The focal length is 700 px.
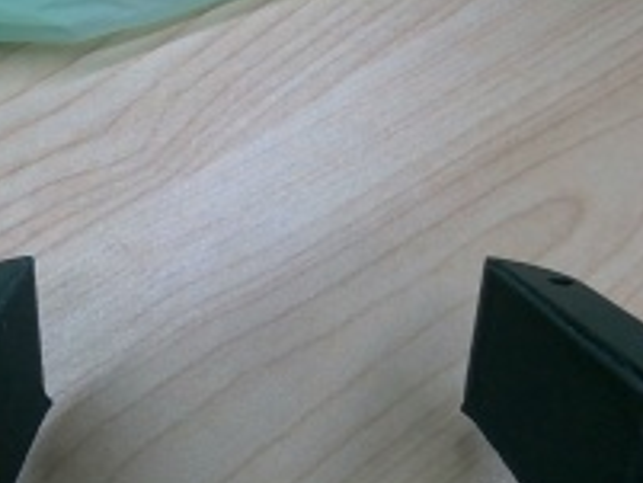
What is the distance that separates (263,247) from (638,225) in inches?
2.64

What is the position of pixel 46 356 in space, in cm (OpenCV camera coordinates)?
(-4.5, 1.9, 10.7)

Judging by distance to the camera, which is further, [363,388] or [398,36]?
[398,36]

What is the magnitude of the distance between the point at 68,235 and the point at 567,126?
0.098 meters

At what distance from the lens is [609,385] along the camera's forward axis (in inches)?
2.92

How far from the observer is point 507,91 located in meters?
0.149

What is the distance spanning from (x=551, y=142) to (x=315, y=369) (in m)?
0.067

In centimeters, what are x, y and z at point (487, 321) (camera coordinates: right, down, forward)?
(2.1, 1.1, 9.5)

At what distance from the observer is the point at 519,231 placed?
13.2cm

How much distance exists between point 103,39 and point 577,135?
9.7 centimetres

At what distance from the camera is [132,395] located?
0.106m

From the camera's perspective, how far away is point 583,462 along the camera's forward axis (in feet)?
0.255

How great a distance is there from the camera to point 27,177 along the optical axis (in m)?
0.125

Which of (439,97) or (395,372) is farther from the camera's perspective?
(439,97)

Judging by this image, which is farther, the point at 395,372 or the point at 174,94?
the point at 174,94

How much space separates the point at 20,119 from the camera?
13.2cm

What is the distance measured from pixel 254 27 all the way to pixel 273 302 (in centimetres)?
6.5

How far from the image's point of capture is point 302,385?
0.363 feet

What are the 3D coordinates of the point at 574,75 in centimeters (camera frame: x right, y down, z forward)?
(5.0, -3.3, 15.4)

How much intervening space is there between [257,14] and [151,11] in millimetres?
23

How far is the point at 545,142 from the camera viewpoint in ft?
0.470
